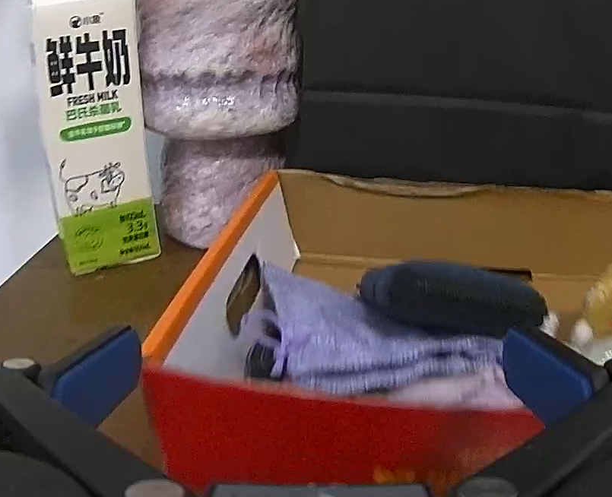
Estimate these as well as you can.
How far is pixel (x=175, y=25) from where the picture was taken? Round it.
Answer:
approx. 36 centimeters
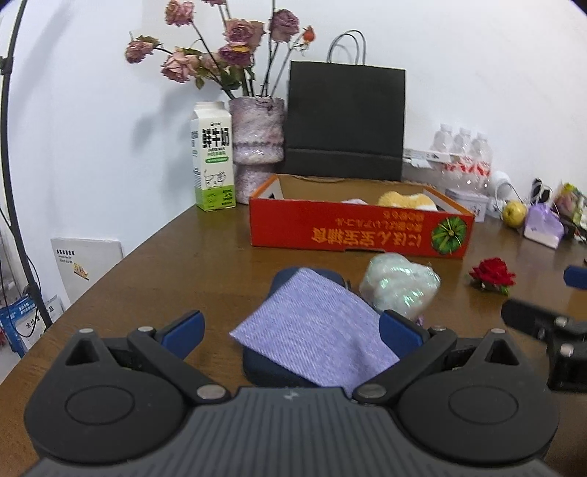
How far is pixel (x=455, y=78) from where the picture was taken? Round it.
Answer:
approx. 55 centimeters
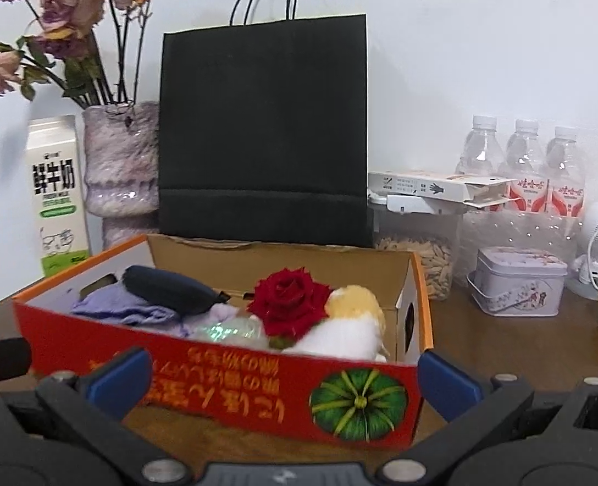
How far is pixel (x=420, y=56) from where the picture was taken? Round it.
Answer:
approx. 50 centimeters
